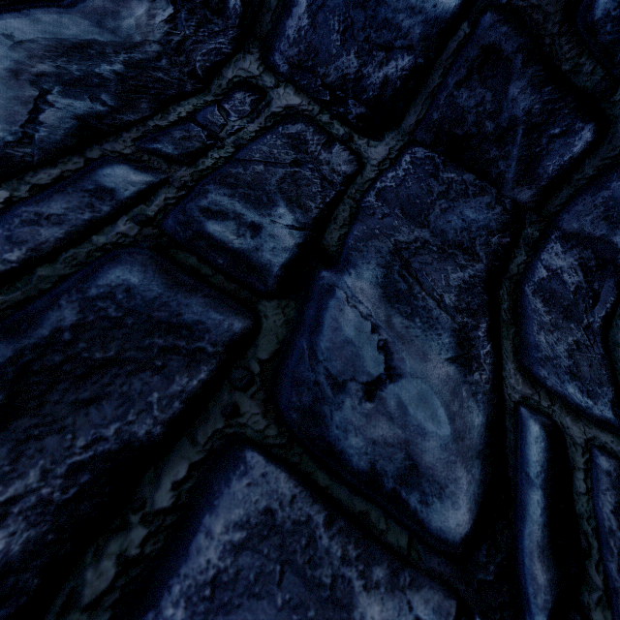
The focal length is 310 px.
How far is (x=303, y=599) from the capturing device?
0.48m

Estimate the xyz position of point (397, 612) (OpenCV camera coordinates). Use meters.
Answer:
(0.14, 0.50, 0.51)

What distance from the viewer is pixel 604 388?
977 mm

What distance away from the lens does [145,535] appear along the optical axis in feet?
1.51

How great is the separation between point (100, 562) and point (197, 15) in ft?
5.35

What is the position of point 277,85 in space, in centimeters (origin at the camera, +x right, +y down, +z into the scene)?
(-12, -83, 115)

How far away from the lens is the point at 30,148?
739mm

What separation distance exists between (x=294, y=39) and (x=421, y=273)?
991 mm

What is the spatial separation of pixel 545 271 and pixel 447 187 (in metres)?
0.48

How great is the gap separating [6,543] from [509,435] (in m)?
0.96

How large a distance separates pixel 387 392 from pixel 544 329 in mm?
696

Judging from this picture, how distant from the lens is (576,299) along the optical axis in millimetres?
1141

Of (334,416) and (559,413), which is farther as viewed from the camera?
(559,413)

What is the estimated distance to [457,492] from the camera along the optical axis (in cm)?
65

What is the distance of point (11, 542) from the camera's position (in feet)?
1.36

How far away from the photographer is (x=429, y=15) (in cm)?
102

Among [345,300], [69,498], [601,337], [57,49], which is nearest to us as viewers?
[69,498]

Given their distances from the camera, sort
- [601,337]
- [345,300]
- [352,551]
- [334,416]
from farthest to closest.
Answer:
1. [601,337]
2. [345,300]
3. [334,416]
4. [352,551]

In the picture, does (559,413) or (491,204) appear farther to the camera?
(491,204)

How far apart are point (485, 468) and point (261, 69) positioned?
145 cm

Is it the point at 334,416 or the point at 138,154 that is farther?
the point at 138,154

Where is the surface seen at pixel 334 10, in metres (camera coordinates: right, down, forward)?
(0.09, -1.04, 1.08)

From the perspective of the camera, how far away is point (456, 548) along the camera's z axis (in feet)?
1.94
